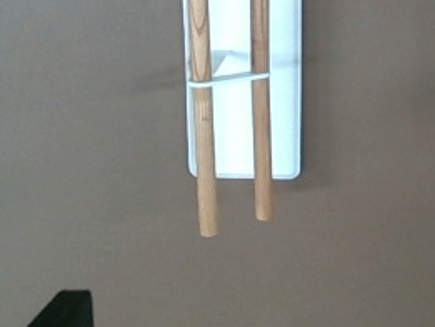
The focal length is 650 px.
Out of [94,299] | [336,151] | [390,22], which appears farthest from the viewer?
[94,299]

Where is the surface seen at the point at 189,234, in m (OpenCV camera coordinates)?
(-0.025, 0.068, 0.664)

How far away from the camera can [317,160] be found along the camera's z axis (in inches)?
24.26

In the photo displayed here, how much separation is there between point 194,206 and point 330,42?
0.209 metres

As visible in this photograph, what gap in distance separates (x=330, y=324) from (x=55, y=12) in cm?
40.7

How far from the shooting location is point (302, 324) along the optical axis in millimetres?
679

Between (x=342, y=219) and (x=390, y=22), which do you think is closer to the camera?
(x=390, y=22)

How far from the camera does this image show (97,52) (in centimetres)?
61.5

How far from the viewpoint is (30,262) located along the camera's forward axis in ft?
2.304

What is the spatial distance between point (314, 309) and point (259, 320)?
58 mm

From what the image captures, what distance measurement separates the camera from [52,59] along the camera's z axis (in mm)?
624

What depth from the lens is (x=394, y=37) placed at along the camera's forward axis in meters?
0.564

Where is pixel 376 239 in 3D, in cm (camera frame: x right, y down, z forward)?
(15.7, 7.5, 63.4)

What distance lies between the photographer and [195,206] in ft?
2.141

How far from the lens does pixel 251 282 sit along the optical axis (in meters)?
0.672

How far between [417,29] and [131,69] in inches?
10.52

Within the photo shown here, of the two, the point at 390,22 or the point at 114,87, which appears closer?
the point at 390,22

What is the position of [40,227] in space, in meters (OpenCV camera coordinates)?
(-0.171, 0.061, 0.686)

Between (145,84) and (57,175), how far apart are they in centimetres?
13.0

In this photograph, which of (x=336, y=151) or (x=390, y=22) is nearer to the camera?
(x=390, y=22)

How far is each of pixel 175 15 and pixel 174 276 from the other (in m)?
0.262

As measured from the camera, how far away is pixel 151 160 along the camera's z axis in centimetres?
64.4

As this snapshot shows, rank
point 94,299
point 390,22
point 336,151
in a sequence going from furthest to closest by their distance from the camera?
1. point 94,299
2. point 336,151
3. point 390,22
